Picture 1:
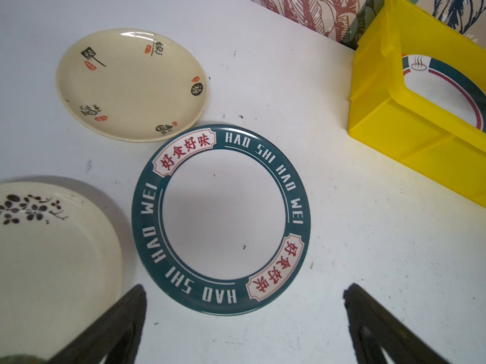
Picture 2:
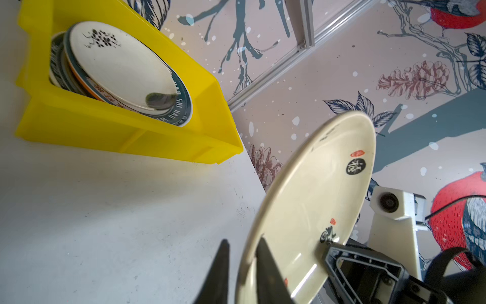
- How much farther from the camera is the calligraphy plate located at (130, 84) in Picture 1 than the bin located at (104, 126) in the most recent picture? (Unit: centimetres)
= 3.3
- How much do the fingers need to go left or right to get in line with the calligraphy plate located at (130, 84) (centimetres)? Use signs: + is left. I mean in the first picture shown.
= 13.3
